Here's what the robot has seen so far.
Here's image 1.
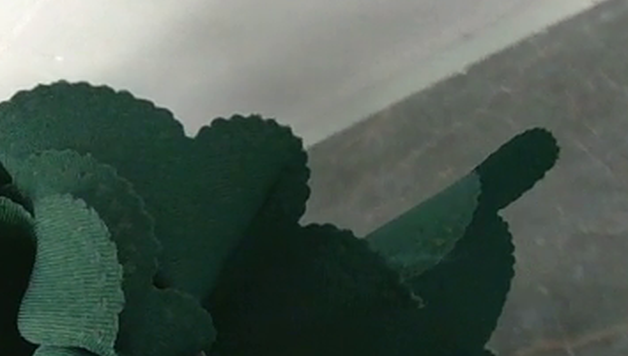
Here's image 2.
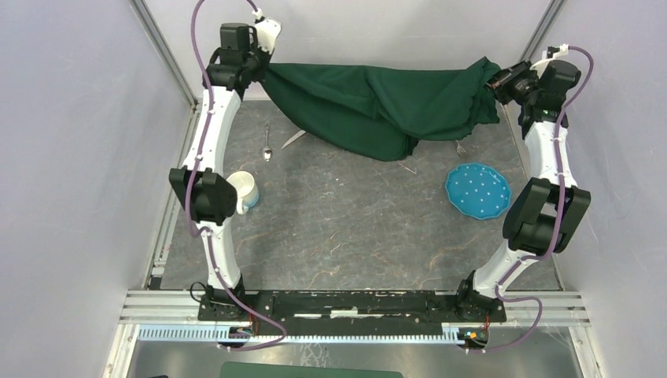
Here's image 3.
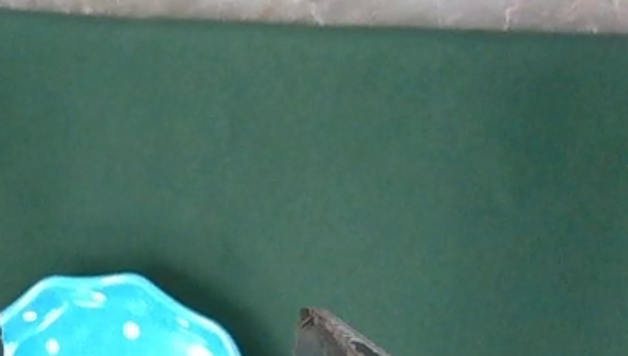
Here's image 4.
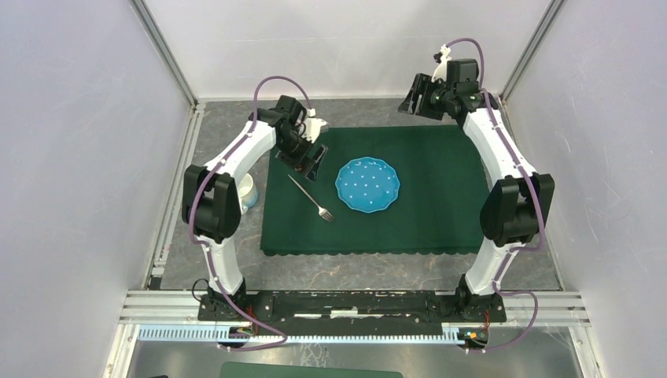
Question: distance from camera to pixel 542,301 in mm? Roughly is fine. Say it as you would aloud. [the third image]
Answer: three hundred twenty-eight millimetres

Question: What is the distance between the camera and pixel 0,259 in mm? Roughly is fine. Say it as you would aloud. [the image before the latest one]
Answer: four hundred millimetres

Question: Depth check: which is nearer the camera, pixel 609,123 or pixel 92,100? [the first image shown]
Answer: pixel 92,100

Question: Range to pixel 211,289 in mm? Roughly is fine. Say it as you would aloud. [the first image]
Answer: one hundred twenty-eight millimetres

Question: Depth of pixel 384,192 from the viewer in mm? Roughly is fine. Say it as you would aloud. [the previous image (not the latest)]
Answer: three hundred forty-five millimetres

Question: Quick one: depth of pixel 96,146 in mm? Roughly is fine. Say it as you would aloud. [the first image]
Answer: one hundred twenty-two millimetres

